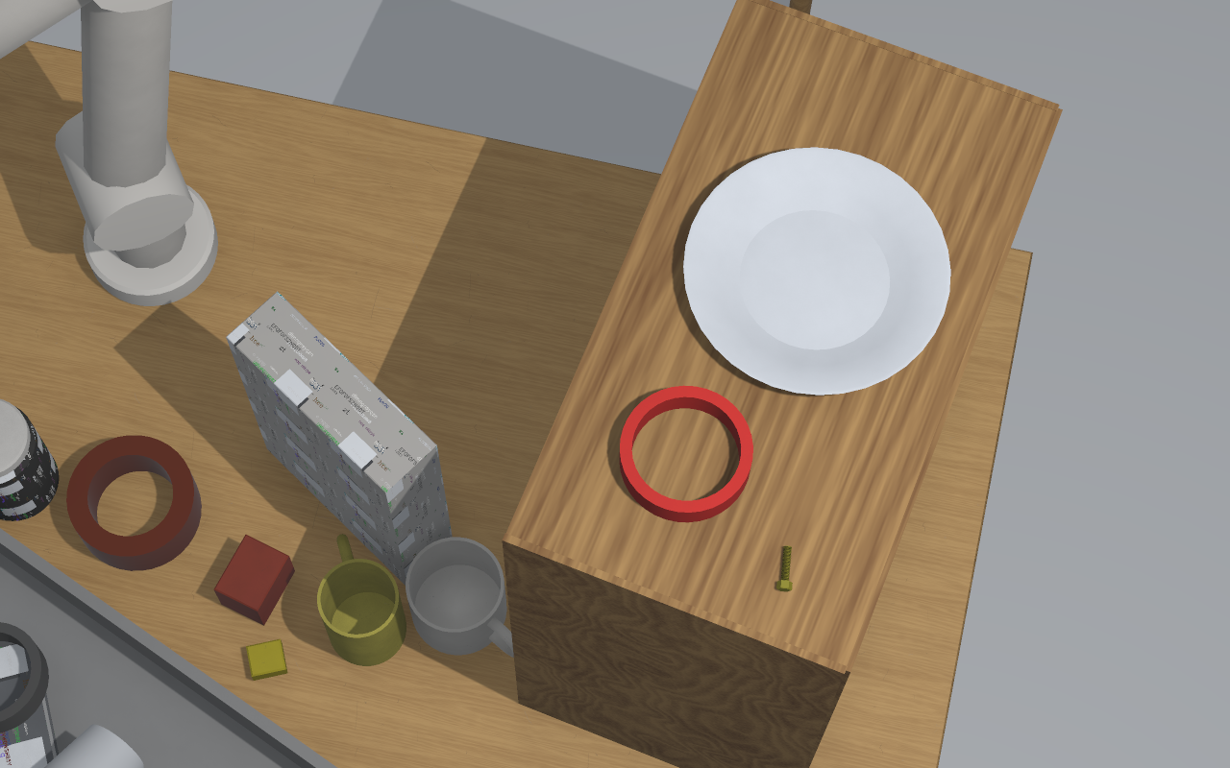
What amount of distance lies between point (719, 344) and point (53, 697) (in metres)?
0.790

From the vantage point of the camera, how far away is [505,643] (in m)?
2.257

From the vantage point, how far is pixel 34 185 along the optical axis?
242.8cm

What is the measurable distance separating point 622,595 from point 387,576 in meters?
0.459

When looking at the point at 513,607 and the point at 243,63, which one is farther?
the point at 243,63

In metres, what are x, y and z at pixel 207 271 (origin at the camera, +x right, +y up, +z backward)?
(-0.381, 0.105, -2.386)

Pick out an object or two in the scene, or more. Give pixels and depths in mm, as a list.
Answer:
- plate [817, 271]: 1845 mm
- mug [458, 597]: 2293 mm

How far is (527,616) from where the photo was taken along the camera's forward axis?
1954 mm

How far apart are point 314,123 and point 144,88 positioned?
40.9cm

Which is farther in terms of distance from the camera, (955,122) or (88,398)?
(88,398)

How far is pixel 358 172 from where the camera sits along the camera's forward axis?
2.437 m

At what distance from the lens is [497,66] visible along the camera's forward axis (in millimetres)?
3398

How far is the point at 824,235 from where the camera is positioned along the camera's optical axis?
1.854 m

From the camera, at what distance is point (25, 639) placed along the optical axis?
2.211 meters

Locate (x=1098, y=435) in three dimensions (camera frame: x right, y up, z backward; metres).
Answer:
(0.612, -0.065, -3.235)

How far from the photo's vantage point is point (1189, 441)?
323.4 cm

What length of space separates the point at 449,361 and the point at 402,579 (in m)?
0.217

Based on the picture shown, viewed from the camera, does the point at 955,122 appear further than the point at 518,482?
No
